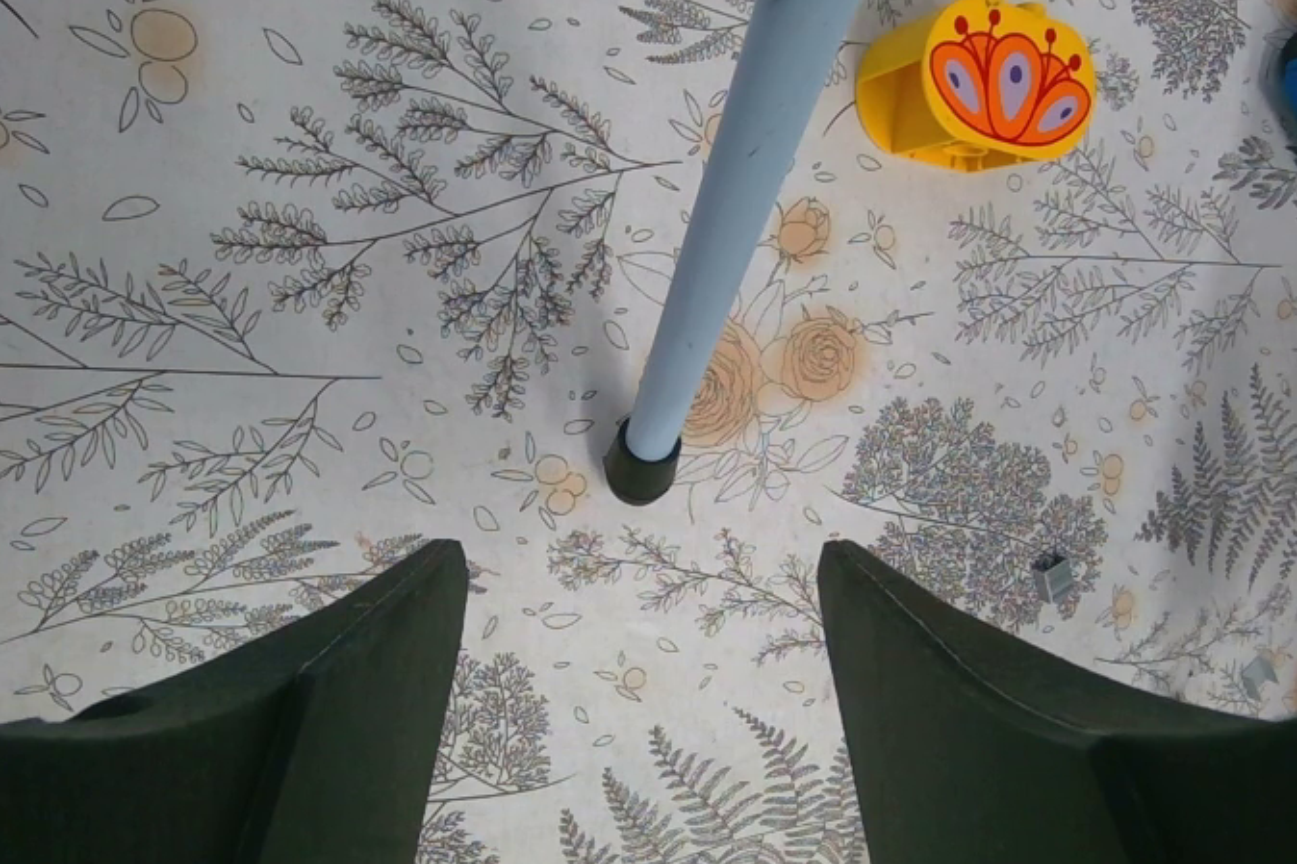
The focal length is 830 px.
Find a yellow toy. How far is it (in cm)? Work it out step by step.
Location: (974, 99)
Edge pixels: (857, 100), (1090, 60)
Apparent span = sqrt((1090 - 857)**2 + (100 - 60)**2) = 236 px
Real span ~ 6.8 cm
Depth = focal length * real span / apparent span = 830 * 6.8 / 236 = 23.9 cm
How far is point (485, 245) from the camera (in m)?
0.217
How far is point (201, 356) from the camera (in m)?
0.197
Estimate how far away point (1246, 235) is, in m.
0.323
